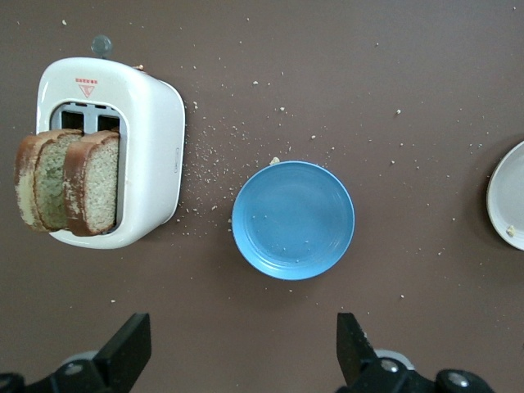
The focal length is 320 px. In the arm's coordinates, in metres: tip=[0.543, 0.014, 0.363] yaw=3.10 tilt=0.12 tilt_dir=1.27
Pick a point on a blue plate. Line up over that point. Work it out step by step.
Blue plate: pixel (293, 213)
Going straight down, the gripper lands at: (265, 192)
Error right in the picture ≈ 0.046 m
Error up in the picture ≈ -0.036 m
Picture right, in the arm's axes = (cos(yaw), sin(yaw)) = (cos(3.10), sin(3.10)) = (-0.999, 0.042)
Picture up, in the arm's axes = (-sin(yaw), cos(yaw)) = (-0.042, -0.999)
Move = error right * picture right + error up * picture up = 0.046 * (-0.999, 0.042) + (-0.036) * (-0.042, -0.999) = (-0.044, 0.038) m
New position = tip + move = (0.543, 0.014) + (-0.044, 0.038) = (0.499, 0.052) m
Length of the move = sqrt((-0.044)^2 + 0.038^2) = 0.058 m
Lined up before moving (within 0.02 m)? 0.058 >= 0.02, so no
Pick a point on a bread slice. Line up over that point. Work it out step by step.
Bread slice: pixel (92, 157)
Going straight down, the gripper lands at: (265, 192)
Error right in the picture ≈ -0.161 m
Error up in the picture ≈ 0.074 m
Picture right, in the arm's axes = (cos(yaw), sin(yaw)) = (cos(3.10), sin(3.10)) = (-0.999, 0.042)
Picture up, in the arm's axes = (-sin(yaw), cos(yaw)) = (-0.042, -0.999)
Move = error right * picture right + error up * picture up = -0.161 * (-0.999, 0.042) + 0.074 * (-0.042, -0.999) = (0.158, -0.081) m
New position = tip + move = (0.543, 0.014) + (0.158, -0.081) = (0.701, -0.067) m
Length of the move = sqrt(0.158^2 + (-0.081)^2) = 0.178 m
Lined up before moving (within 0.02 m)? 0.178 >= 0.02, so no
